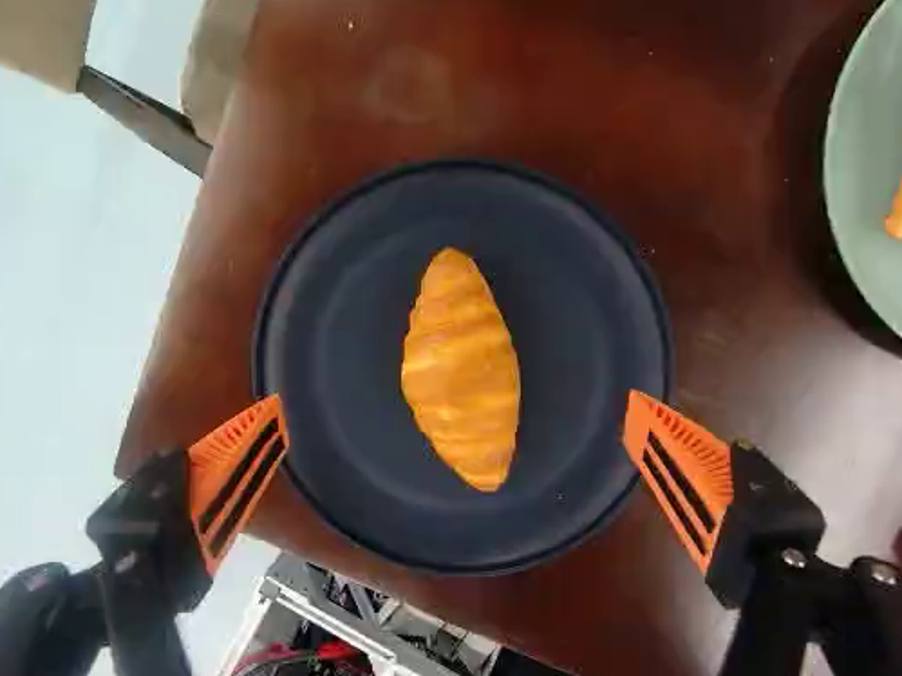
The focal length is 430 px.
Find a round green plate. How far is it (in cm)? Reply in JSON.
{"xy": [872, 194], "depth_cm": 24.0}
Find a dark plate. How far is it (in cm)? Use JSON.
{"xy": [555, 508], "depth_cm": 27.1}
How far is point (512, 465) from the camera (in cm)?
27.6
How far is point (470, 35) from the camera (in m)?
0.26
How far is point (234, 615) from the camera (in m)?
1.14
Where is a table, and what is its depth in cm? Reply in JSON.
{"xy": [492, 15], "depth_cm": 25.9}
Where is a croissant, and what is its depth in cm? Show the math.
Position in the image: (460, 373)
Endpoints: (460, 252), (460, 476)
Size in pixels = 476 - 252 = 224 px
Real size: about 13.0 cm
Distance = focal length * real size / size in pixels = 430 * 13.0 / 224 = 25.0 cm
